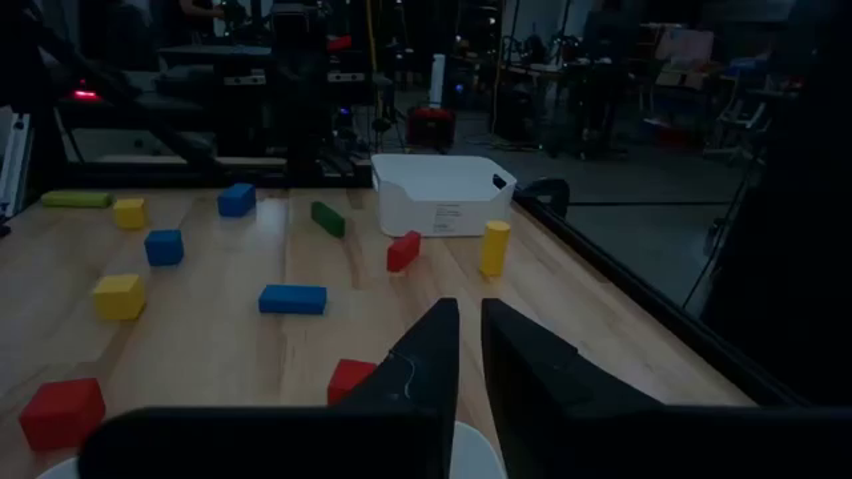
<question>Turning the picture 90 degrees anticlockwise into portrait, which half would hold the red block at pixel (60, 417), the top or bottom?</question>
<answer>bottom</answer>
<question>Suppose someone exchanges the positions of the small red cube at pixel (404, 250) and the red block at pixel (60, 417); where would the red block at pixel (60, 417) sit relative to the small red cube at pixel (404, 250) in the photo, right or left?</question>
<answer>right</answer>
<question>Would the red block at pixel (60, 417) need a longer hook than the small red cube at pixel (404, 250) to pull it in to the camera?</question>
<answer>no</answer>
